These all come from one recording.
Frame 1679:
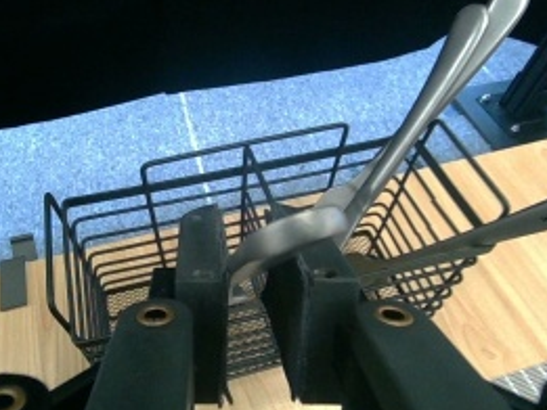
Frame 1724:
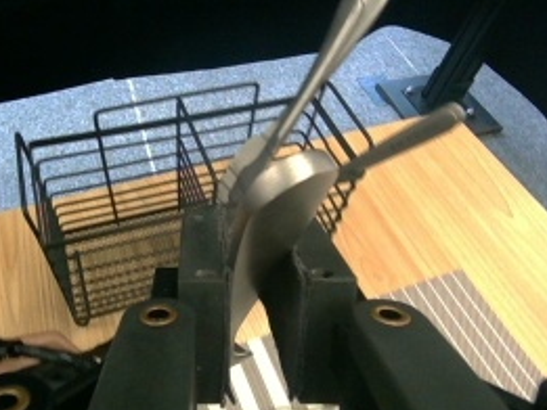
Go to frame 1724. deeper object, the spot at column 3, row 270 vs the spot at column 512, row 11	spot at column 512, row 11
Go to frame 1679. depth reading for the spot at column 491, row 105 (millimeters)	1448
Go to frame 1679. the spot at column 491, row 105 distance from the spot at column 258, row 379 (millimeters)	1371
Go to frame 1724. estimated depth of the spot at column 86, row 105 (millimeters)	1358
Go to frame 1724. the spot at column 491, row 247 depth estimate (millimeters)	451
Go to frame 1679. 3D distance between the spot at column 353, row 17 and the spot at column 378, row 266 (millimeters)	994
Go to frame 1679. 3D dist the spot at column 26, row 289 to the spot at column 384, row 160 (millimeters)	273
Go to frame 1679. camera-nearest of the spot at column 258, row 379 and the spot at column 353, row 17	spot at column 258, row 379
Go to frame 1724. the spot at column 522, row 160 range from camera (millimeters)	1493
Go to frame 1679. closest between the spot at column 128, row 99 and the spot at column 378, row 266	spot at column 378, row 266
